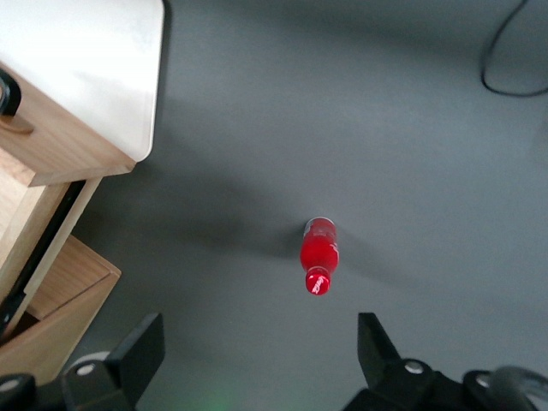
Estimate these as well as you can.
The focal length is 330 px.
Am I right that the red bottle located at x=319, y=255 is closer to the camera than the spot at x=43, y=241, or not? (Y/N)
N

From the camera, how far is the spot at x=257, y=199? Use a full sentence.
The estimated depth of the spot at x=257, y=199 from the camera is 55 centimeters.

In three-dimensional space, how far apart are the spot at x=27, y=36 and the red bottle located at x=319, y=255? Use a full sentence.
The straight-line distance between the spot at x=27, y=36 and the red bottle located at x=319, y=255 is 58 centimeters.

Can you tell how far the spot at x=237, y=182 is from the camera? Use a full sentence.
The spot at x=237, y=182 has a depth from the camera of 55 centimeters.

